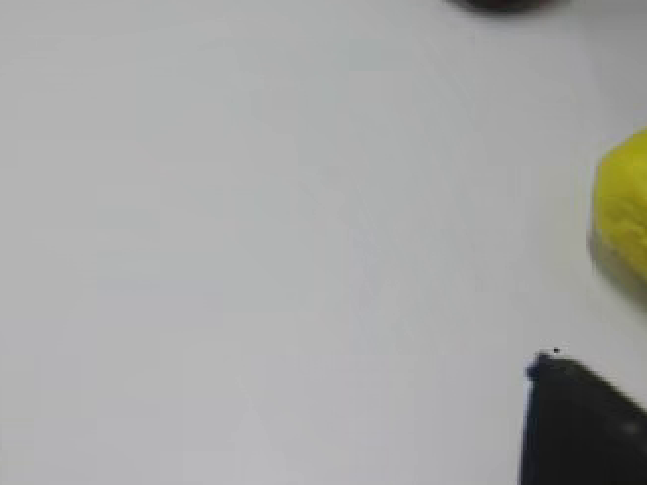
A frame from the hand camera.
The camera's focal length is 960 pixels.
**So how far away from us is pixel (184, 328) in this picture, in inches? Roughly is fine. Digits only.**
15

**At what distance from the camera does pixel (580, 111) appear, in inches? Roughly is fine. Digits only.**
18

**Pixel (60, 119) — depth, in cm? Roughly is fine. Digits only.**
43

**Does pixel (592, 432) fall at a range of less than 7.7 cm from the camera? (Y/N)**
N.

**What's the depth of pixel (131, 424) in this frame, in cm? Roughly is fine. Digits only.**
35

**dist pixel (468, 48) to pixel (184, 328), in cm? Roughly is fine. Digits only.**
21

